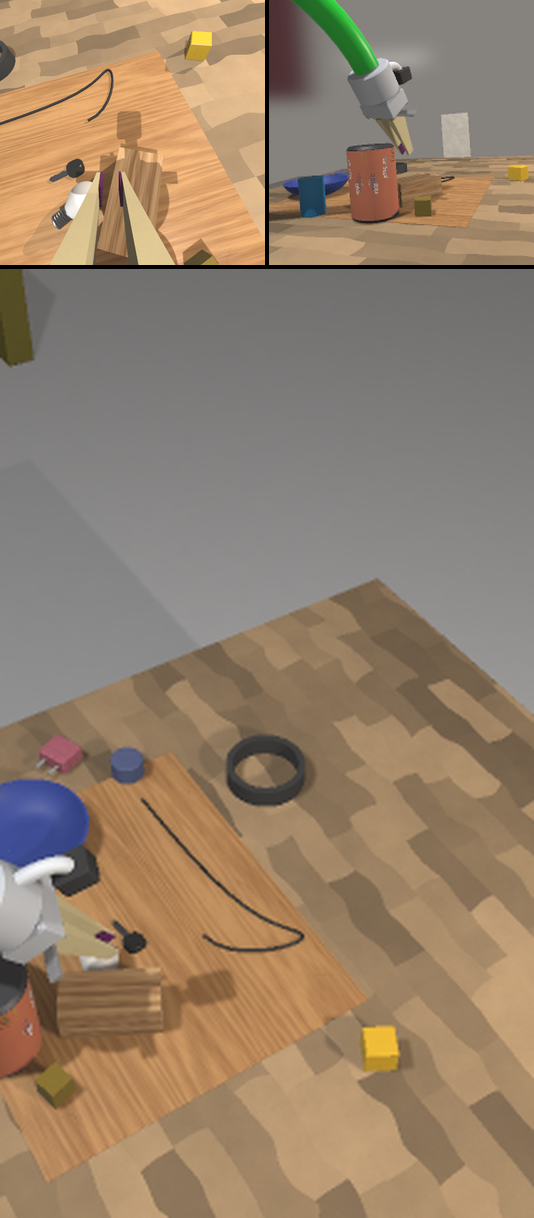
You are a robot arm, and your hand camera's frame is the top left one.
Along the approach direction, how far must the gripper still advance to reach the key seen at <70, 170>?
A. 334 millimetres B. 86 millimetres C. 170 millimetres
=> B. 86 millimetres
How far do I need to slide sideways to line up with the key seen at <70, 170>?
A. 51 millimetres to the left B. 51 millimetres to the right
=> A. 51 millimetres to the left
